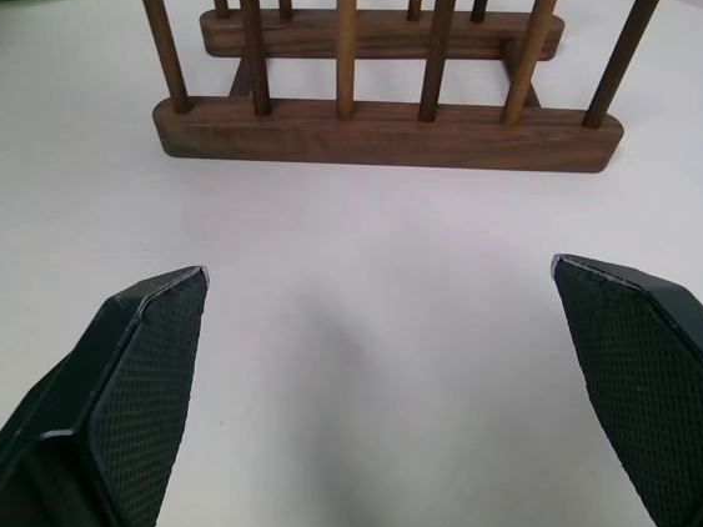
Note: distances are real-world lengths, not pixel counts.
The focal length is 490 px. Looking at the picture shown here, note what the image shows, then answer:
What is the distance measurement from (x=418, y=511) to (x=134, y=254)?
0.445ft

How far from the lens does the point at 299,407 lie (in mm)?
152

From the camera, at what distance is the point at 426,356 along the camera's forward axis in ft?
0.53

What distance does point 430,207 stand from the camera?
205 millimetres

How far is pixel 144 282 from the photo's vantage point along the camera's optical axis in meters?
0.08

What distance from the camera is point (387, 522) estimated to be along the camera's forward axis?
13.2 centimetres

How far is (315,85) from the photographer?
26.1 centimetres

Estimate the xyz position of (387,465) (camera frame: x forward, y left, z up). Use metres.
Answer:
(0.141, -0.010, -0.057)

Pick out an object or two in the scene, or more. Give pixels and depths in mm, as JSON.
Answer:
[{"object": "rack", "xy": [382, 134], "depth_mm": 208}]

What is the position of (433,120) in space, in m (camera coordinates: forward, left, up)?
(0.210, -0.035, 0.061)

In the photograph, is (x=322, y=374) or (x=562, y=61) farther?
(x=562, y=61)

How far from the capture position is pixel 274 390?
0.509 ft

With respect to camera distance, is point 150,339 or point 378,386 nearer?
point 150,339

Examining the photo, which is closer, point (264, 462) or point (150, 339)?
point (150, 339)

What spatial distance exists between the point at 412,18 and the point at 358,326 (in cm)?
19.1

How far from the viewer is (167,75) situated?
199 mm

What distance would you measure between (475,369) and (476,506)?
0.133 ft

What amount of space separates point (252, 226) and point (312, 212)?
2.5cm
